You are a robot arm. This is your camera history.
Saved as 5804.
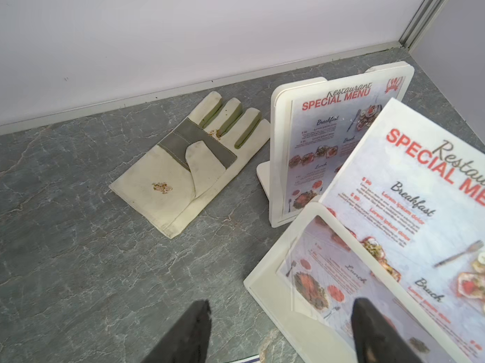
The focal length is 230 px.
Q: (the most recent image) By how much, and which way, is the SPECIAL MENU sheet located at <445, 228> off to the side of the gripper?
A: 96 millimetres to the right
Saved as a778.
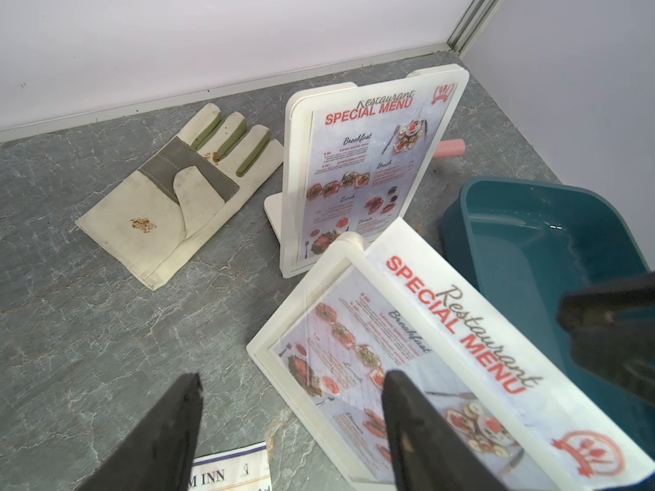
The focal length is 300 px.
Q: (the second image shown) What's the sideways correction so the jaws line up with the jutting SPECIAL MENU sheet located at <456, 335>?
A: 79 millimetres to the right
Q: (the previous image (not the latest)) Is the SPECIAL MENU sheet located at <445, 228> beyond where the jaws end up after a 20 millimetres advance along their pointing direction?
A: Yes
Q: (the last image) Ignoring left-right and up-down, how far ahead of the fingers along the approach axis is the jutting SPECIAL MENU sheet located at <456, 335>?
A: Roughly 39 millimetres
